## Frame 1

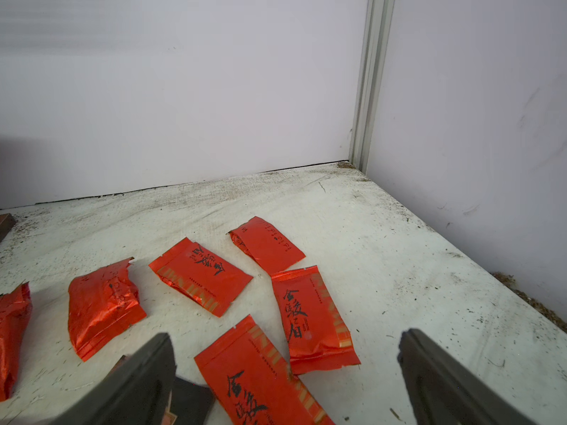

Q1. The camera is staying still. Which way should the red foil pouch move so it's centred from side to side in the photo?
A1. Right.

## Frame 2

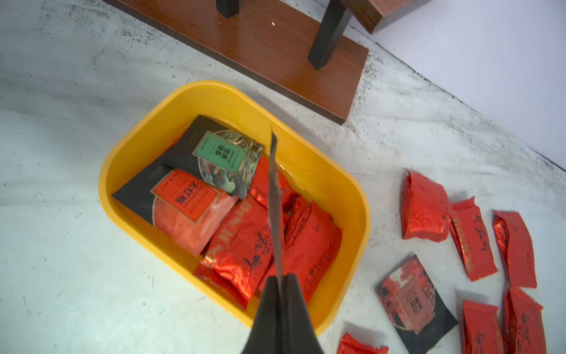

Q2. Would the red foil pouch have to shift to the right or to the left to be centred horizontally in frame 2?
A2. Left.

